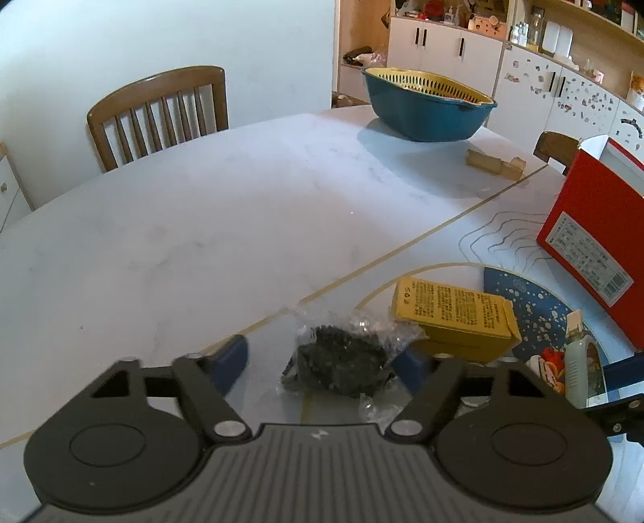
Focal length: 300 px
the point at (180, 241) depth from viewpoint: 9 in
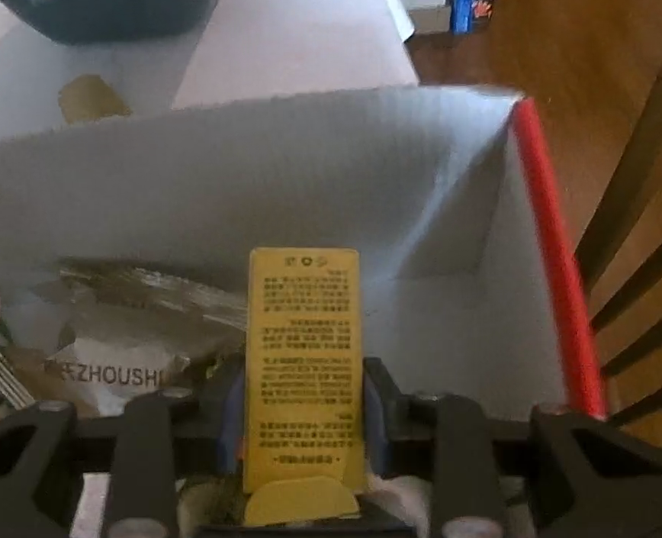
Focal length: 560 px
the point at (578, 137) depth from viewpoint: 45 in
